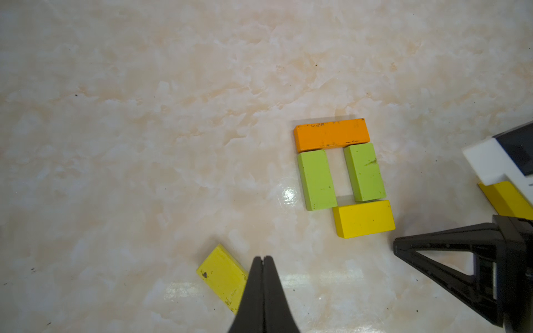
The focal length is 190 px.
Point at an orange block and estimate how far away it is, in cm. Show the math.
Pixel: (331, 135)
Edges: (330, 121), (333, 148)
Apparent size = sqrt((333 - 330)^2 + (148 - 121)^2) = 27 px
True size ≈ 3.0 cm
Distance = focal length * true size / apparent size = 190 * 3.0 / 27 = 21.1 cm
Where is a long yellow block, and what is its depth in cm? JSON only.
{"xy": [221, 276], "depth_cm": 17.2}
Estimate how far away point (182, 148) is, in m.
0.208
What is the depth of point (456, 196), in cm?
23.3
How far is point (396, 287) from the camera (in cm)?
20.2
